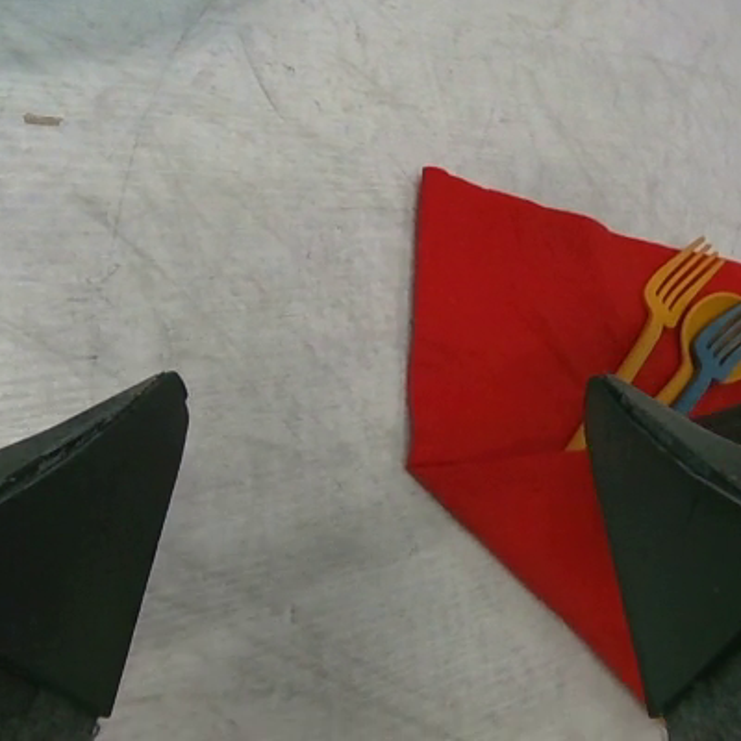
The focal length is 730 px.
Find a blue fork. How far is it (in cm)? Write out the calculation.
Position in the image: (725, 341)
Endpoints: (696, 335), (734, 368)
Size in the image = sqrt((734 - 696)^2 + (368 - 335)^2) = 50 px
True size ≈ 2.4 cm
Depth = focal length * true size / size in the image = 730 * 2.4 / 50 = 35.0 cm
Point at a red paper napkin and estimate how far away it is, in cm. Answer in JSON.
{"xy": [528, 288], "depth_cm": 30.0}
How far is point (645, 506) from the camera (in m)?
0.11
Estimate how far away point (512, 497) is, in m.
0.27
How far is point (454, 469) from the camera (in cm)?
25.9
